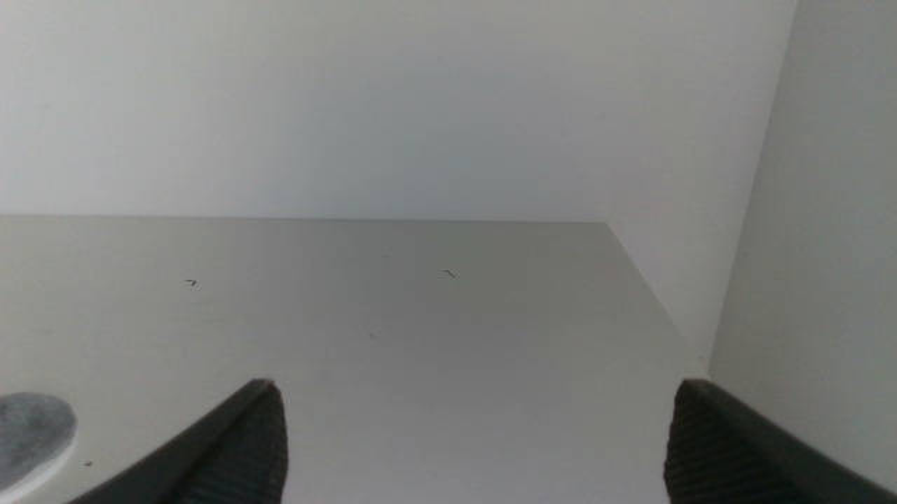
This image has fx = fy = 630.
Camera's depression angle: 25°
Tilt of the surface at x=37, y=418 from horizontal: 2°
